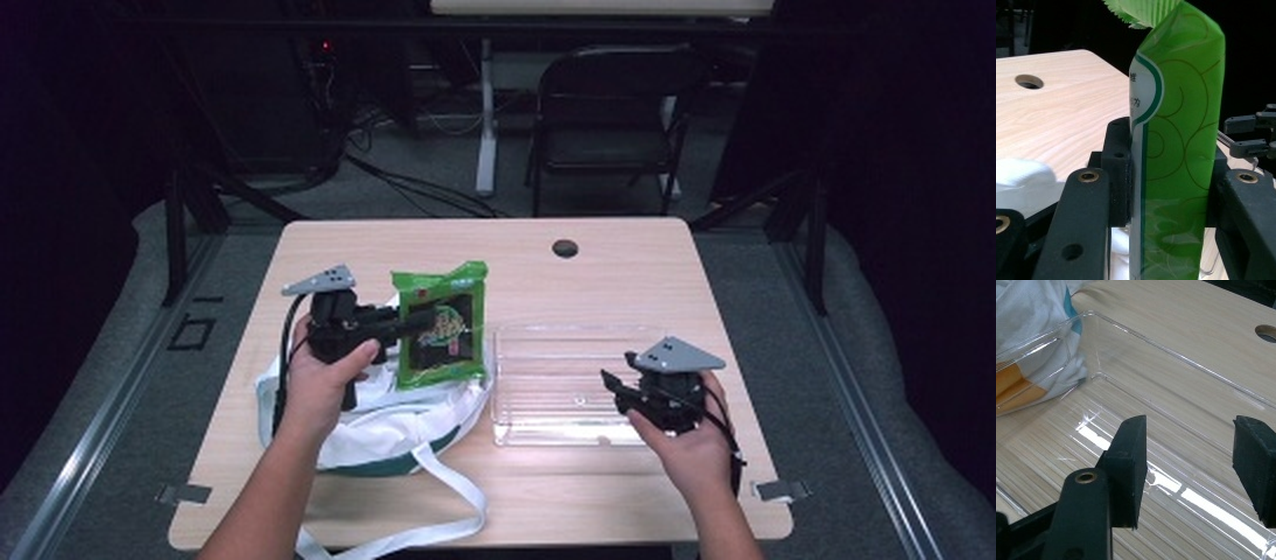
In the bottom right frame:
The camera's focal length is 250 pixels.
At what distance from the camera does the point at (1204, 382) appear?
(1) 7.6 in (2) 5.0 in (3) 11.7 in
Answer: (3) 11.7 in
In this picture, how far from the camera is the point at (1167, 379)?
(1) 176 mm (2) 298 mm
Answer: (2) 298 mm
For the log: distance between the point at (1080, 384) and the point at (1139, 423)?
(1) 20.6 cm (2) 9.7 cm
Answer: (1) 20.6 cm
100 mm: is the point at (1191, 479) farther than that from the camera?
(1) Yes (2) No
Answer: (1) Yes
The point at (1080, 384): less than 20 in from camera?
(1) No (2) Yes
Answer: (2) Yes
